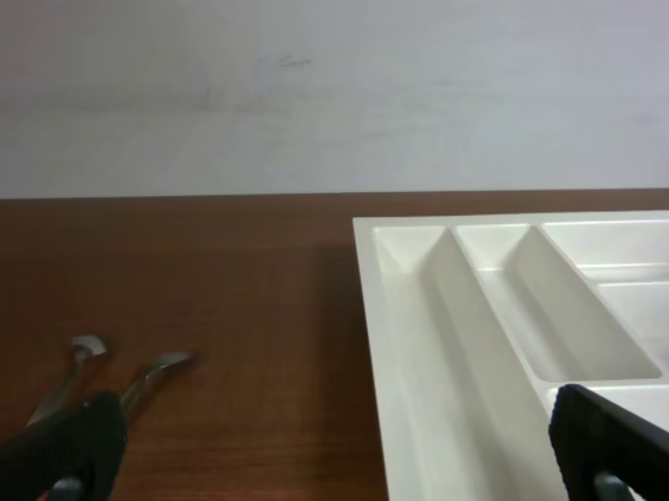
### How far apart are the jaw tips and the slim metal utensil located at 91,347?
12.9 inches from the fingertips.

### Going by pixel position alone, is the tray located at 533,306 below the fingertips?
No.

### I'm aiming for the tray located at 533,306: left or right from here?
Confirmed: right.

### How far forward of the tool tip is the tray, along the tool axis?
Roughly 10.7 inches.

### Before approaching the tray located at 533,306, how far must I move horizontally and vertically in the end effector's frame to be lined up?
To center the tray located at 533,306 on the tool axis, the gripper moves 6.8 inches to the right and 5.9 inches down.

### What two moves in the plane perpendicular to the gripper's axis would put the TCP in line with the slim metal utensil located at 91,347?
It's 7.7 inches to the left and 6.0 inches down.

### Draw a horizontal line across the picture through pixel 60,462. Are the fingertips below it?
No.

